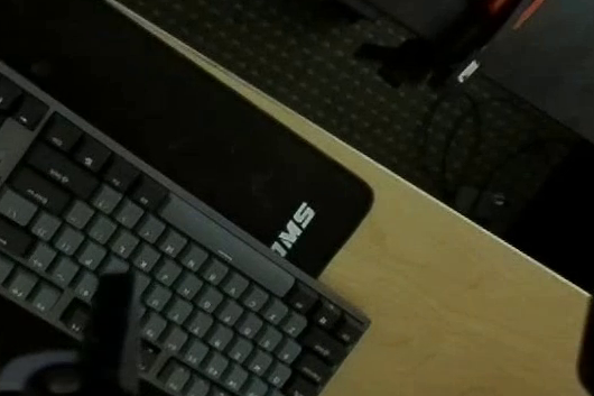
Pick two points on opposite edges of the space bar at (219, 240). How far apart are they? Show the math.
Actual size ≈ 11.0 cm
Endpoints: (165, 204), (289, 288)
Apparent size = √((289 − 165)² + (288 − 204)²) = 150 px
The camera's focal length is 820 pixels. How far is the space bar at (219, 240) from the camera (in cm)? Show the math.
Depth = focal length × actual size / apparent size = 820 × 11.0 / 150 = 60.1 cm
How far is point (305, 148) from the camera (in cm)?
60.4
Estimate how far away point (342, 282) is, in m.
0.643
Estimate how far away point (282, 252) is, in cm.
62.4
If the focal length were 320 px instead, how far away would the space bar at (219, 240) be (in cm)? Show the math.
Depth = focal length × actual size / apparent size = 320 × 11.0 / 150 = 23.5 cm
